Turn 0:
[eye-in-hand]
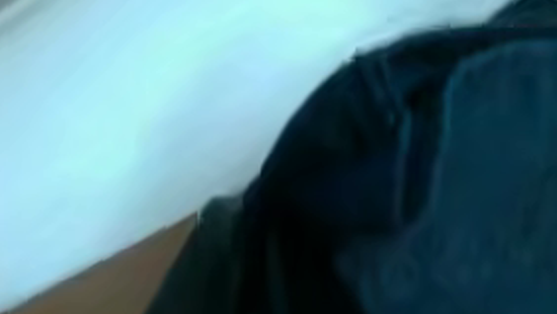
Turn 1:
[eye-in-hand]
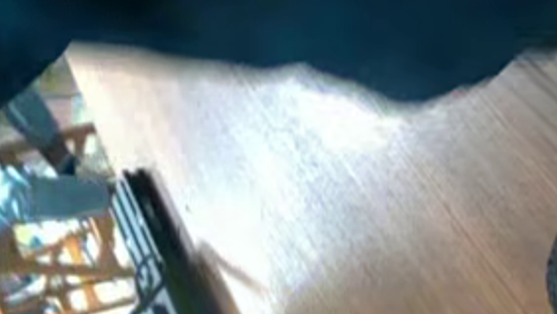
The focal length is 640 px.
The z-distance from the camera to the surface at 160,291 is 54.4 cm.
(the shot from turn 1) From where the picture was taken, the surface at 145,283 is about 56.4 cm away.
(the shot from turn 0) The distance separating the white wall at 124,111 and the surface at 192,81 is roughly 7.8 cm.
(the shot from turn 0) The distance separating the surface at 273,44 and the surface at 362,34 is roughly 9.5 cm.
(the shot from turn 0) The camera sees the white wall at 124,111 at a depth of 66.3 cm.
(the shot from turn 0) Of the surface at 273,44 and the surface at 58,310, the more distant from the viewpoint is the surface at 58,310.
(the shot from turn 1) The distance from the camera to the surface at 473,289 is 30.8 cm.
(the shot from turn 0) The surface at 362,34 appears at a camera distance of 66.2 cm.
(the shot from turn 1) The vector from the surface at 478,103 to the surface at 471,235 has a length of 6.2 cm.
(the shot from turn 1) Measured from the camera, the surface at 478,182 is 30.0 cm away.
